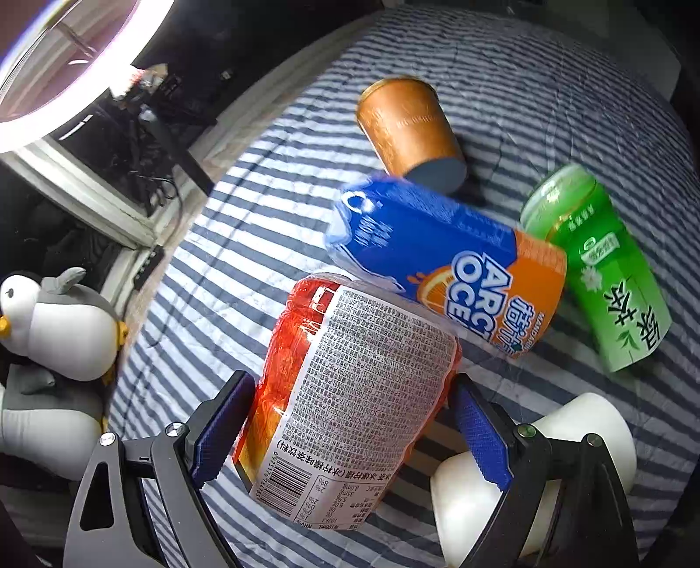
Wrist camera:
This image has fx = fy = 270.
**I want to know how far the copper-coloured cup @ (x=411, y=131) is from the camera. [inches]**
It's 5.6 in away.

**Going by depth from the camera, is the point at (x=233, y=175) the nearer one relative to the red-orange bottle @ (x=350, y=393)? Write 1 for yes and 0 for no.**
0

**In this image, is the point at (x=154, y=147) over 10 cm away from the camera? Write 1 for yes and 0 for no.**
1

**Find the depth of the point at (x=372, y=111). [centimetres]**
I'd say 15.9 cm.

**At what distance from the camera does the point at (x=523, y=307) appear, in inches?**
Looks like 3.8 in.

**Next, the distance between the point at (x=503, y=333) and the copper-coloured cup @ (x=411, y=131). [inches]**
Straight line: 5.1 in.

